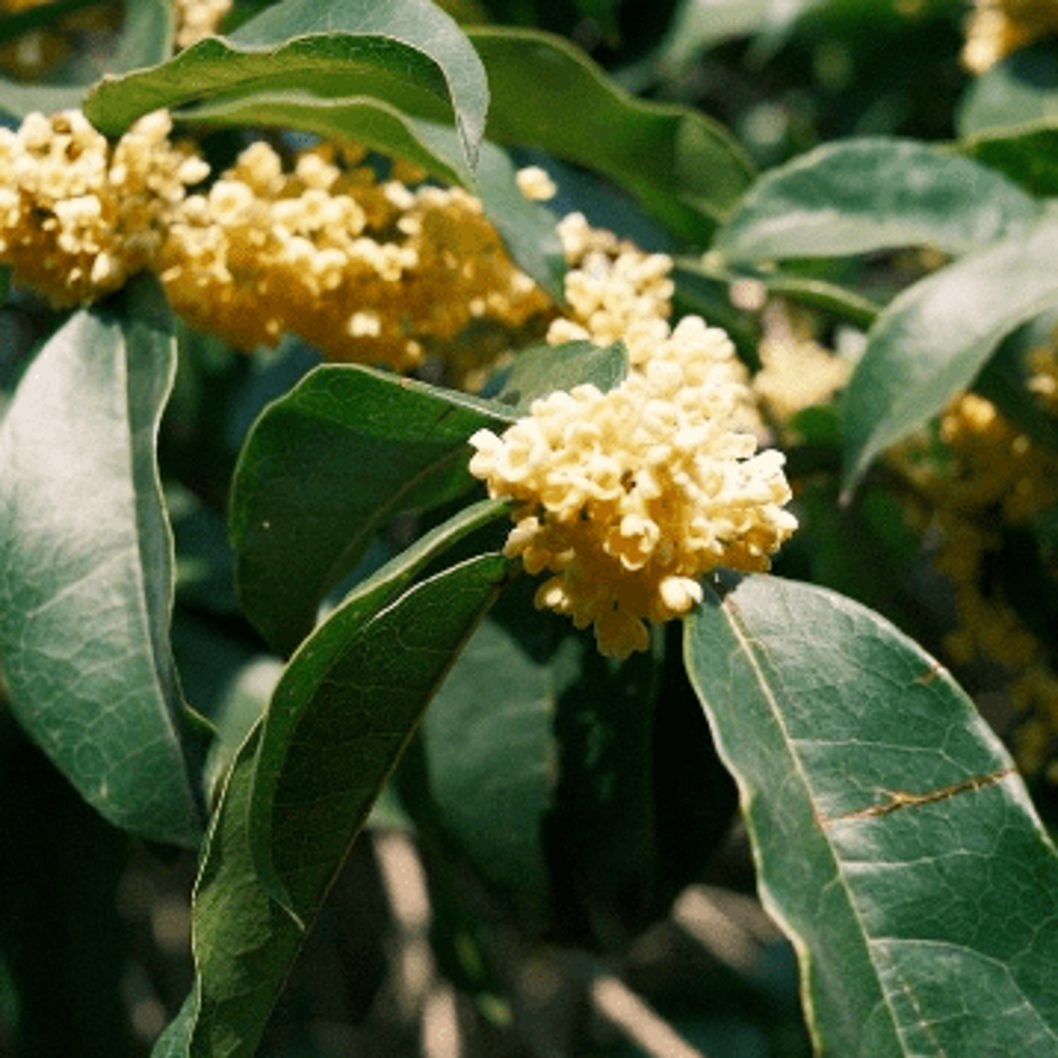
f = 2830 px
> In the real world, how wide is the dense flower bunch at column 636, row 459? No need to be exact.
About 4 cm
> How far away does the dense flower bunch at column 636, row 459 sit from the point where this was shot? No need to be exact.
About 34 cm
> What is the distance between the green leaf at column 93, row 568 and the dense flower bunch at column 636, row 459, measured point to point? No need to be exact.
About 8 cm
